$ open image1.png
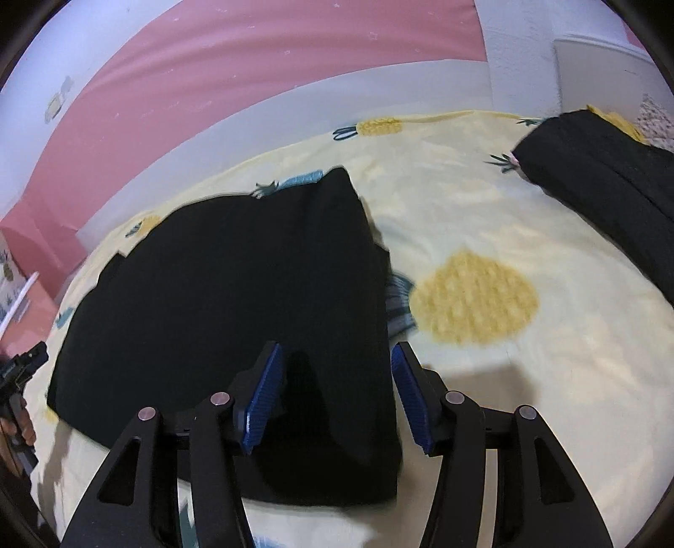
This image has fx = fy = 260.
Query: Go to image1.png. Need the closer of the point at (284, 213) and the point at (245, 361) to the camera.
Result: Should be the point at (245, 361).
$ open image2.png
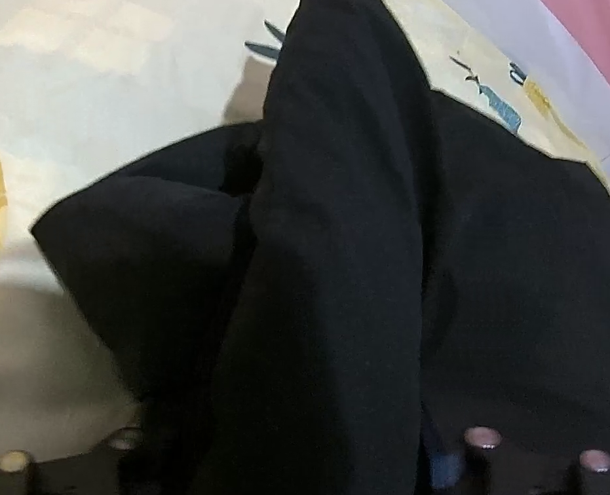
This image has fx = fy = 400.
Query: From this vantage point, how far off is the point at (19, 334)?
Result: It's about 4.0in away.
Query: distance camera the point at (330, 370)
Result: I'd say 3.2in.
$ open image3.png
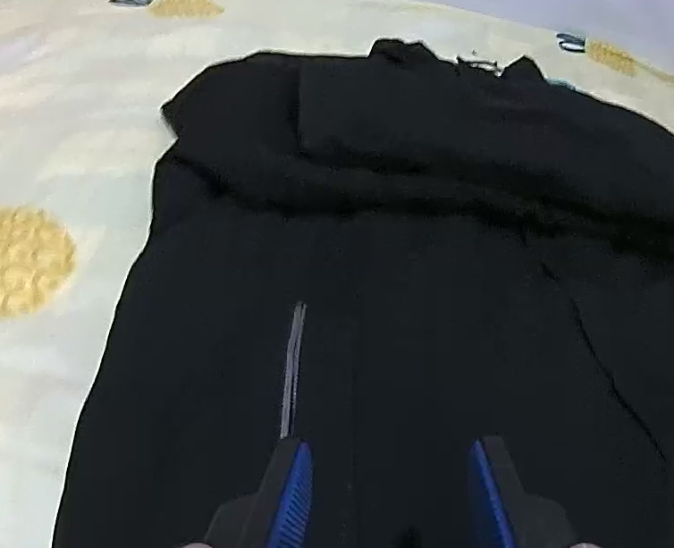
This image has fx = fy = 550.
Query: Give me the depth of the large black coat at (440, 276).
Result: Looks like 11.5in.
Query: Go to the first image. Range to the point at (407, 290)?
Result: Roughly 8.8in.
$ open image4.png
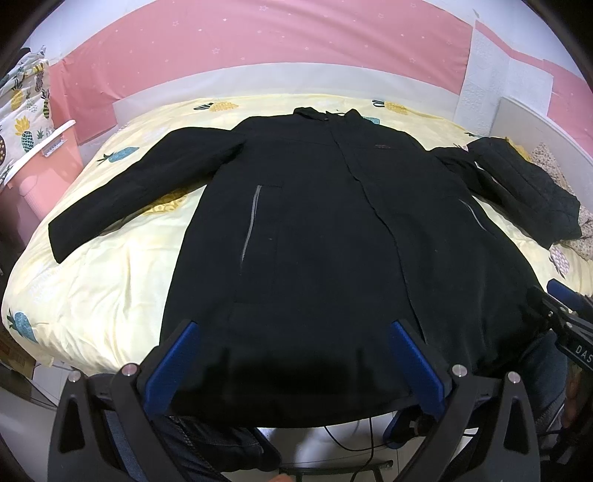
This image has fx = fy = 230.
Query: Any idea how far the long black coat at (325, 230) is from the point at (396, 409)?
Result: The distance is about 8.0in.
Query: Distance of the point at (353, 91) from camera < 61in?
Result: Yes.
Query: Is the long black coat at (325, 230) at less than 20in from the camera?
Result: Yes.
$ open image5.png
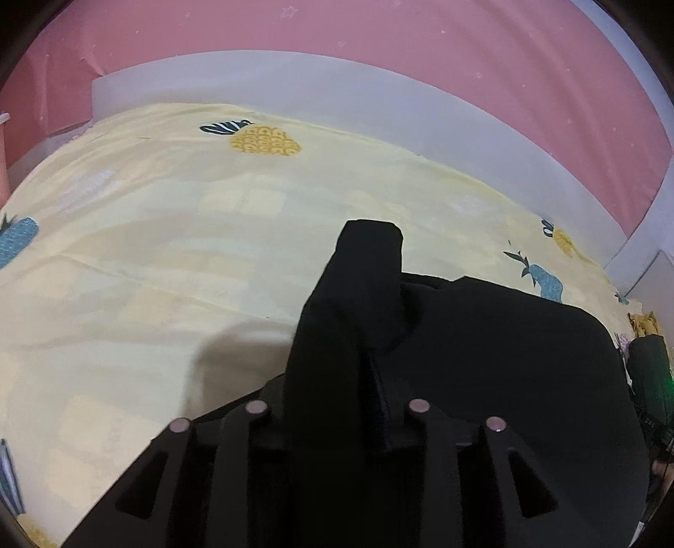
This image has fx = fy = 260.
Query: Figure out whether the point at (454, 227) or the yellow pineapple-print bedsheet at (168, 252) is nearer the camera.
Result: The yellow pineapple-print bedsheet at (168, 252) sits closer.
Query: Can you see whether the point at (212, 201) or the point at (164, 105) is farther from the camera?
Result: I think the point at (164, 105).
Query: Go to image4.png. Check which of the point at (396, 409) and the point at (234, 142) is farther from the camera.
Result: The point at (234, 142) is the farther one.
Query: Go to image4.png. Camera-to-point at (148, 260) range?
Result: Looks like 10.1in.
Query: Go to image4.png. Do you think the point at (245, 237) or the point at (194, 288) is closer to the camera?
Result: Pretty sure it's the point at (194, 288).
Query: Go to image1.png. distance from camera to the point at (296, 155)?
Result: Estimated at 21.7in.
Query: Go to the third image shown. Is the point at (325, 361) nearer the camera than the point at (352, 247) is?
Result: Yes.
